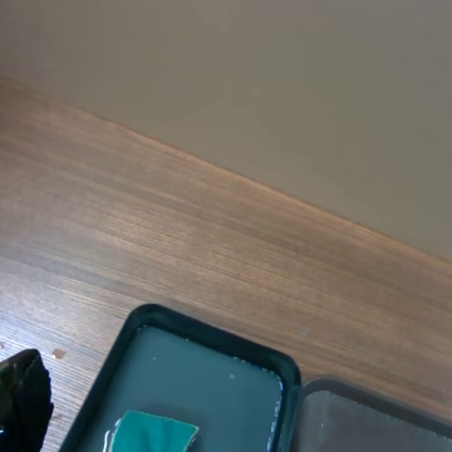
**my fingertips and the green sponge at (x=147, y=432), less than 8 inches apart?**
nope

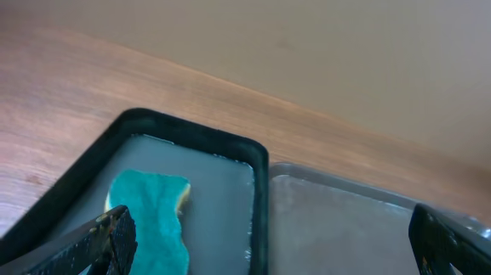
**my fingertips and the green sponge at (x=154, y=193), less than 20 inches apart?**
yep

